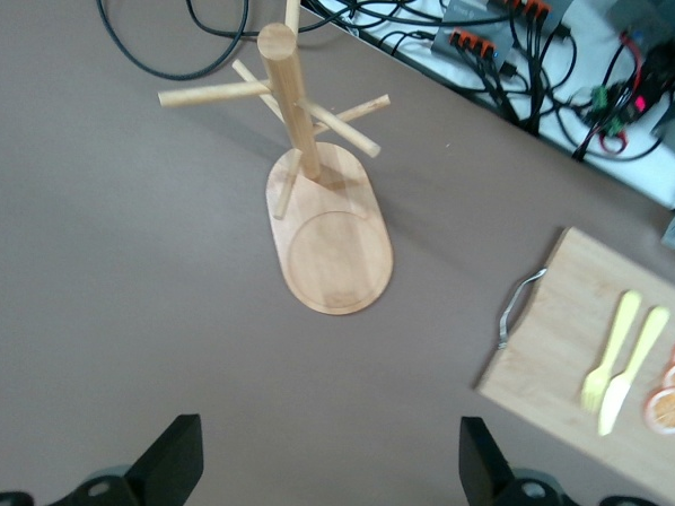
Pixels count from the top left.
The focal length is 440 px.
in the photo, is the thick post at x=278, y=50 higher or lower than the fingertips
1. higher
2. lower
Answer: 1. higher
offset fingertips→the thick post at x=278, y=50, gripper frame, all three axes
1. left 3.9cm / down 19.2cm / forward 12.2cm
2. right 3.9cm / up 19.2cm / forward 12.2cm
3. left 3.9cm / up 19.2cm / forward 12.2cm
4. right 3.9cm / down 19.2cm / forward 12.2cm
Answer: 3. left 3.9cm / up 19.2cm / forward 12.2cm
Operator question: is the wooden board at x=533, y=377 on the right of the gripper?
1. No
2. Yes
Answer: 2. Yes
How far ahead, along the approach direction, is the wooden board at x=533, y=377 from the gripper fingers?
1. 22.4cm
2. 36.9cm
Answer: 2. 36.9cm
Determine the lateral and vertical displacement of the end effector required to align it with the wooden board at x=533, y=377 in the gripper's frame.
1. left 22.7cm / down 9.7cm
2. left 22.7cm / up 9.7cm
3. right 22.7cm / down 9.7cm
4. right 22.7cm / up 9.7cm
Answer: 3. right 22.7cm / down 9.7cm
